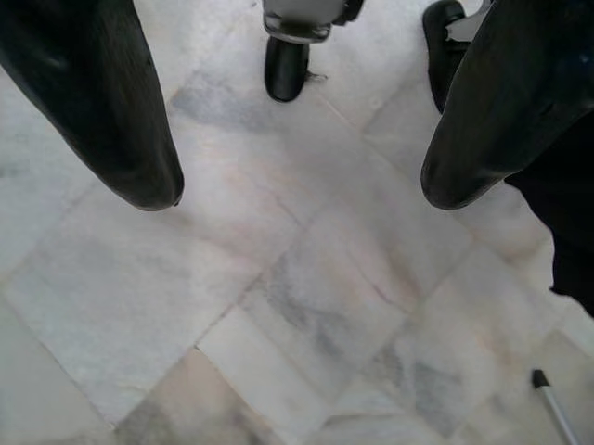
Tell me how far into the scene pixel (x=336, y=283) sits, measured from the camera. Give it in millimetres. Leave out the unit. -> 679
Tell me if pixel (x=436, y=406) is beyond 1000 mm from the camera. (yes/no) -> No
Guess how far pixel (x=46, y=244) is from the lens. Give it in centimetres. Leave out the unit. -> 62.3
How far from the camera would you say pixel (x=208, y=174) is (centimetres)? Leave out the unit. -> 62.0
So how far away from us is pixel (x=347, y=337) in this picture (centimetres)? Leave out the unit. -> 69.9
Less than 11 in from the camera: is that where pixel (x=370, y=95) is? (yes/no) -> No
